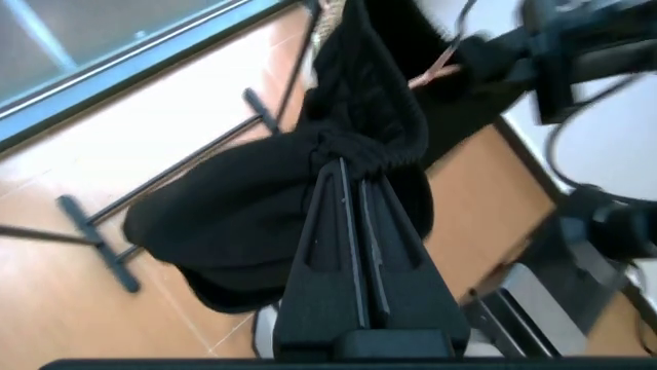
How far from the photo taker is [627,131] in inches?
52.06

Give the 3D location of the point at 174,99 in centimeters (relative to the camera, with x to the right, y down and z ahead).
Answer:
(-59.4, -32.9, 128.7)

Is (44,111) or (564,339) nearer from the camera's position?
(564,339)

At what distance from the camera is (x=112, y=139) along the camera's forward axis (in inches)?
46.53

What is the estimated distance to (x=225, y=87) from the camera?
1.368 metres

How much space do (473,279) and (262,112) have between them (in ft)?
3.913

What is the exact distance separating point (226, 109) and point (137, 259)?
646 millimetres

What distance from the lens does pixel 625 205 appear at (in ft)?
1.652

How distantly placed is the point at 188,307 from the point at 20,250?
0.542 meters

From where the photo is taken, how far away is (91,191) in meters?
1.122

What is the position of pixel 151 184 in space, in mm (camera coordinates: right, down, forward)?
(-625, 2, 1178)

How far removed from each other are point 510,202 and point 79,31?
192.3 cm

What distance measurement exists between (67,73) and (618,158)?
84.96 inches

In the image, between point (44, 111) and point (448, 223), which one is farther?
point (448, 223)

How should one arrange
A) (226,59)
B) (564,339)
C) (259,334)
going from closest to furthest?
(564,339), (259,334), (226,59)

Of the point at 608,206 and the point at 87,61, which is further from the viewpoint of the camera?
the point at 87,61

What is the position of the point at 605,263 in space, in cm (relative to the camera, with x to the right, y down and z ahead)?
(43.4, 12.5, 51.6)

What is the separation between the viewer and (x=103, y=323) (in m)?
1.054

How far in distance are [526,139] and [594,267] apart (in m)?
1.334

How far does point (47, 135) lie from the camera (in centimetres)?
111.9

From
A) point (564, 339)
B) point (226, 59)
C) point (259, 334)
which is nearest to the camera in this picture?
point (564, 339)

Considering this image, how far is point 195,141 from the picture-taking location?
1.277 meters

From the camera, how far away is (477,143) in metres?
1.722
